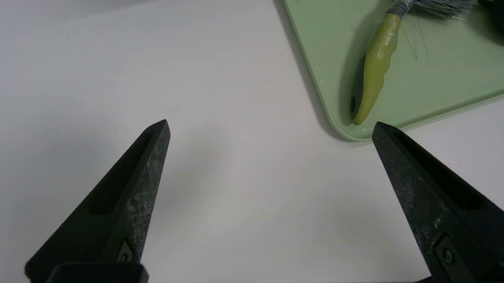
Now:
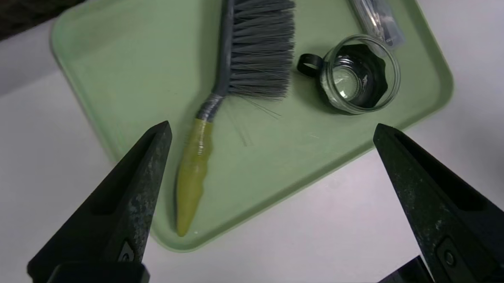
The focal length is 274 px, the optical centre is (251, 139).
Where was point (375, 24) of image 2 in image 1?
out of view
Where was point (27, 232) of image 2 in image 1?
[209, 95]
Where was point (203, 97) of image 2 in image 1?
[381, 11]
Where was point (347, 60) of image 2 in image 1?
out of view
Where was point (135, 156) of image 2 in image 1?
on the gripper
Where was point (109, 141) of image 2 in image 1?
[293, 33]
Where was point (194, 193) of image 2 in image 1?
[379, 80]
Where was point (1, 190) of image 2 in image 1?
[195, 55]
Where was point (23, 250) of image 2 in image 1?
[203, 111]
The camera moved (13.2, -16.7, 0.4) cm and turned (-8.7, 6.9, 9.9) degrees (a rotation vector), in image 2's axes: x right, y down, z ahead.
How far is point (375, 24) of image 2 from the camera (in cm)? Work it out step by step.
In image 1: out of view, so can't triangulate
Depth ~ 31.1 cm
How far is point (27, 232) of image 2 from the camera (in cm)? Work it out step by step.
In image 1: (209, 95)
Lens distortion: small
Without the rotation = (209, 95) rotated by (8.7, -6.9, -9.9) degrees = (161, 61)
Shift in y = 61 - 232 = -171 px
Pixels from centre = 61 - 139 = -78 px
Depth = (focal length * move down - pixels from centre * move ahead) / shift = (274 * (-16.7) - (-78) * 0.4) / (-171) = (-4575.8 - (-31.2)) / (-171) = -4544.6 / (-171) = 26.6 cm
